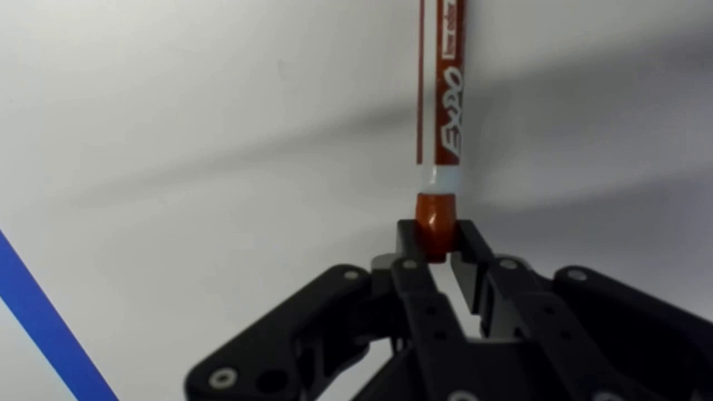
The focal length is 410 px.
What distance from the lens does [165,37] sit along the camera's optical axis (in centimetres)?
17.1

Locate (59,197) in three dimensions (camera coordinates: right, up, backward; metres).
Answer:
(-0.145, 0.002, -0.198)

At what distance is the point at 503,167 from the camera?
0.641 feet

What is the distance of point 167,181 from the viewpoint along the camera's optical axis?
0.642ft

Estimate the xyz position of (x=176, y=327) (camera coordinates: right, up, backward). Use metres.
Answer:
(-0.103, -0.071, -0.230)

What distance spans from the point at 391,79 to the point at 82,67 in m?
0.133

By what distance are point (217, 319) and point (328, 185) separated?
0.337 ft

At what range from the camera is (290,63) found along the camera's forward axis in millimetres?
176

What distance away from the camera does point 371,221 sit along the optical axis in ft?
0.674

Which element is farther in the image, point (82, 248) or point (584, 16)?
point (82, 248)

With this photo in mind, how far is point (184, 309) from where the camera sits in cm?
22.5

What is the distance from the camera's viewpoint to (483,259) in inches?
5.27

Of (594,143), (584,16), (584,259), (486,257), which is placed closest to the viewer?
(486,257)

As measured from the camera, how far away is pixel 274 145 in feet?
0.622

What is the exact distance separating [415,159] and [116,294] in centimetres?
17.4

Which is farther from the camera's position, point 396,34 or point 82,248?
point 82,248

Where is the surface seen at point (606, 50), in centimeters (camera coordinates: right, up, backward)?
(10.6, 6.5, -17.6)

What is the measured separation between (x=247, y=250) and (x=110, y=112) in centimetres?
8.9

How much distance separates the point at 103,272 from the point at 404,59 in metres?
0.187

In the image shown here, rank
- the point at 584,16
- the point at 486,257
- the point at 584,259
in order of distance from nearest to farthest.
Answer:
the point at 486,257 < the point at 584,16 < the point at 584,259

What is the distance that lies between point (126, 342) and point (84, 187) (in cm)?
9.5

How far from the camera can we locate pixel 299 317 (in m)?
0.101

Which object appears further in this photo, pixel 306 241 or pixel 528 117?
pixel 306 241
